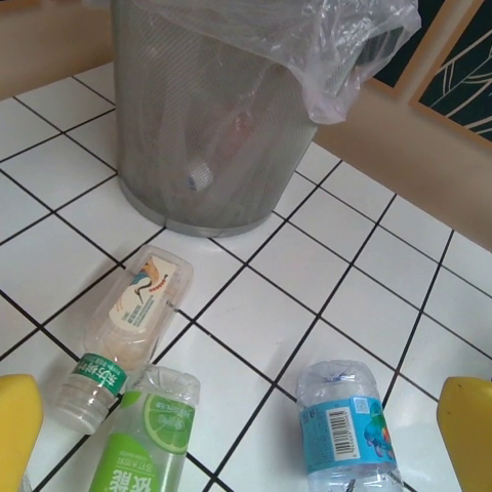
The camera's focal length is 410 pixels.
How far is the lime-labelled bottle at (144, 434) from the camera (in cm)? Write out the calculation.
Real span ≈ 5.3 cm
Edges: (115, 426), (187, 446)
Span in the image = √((187 − 115)² + (446 − 426)²) = 75 px
Distance = focal length × real span ÷ span in the image = 410 × 5.3 ÷ 75 = 29.0 cm
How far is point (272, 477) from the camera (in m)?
0.34
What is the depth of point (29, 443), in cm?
9.1
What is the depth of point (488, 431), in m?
0.08
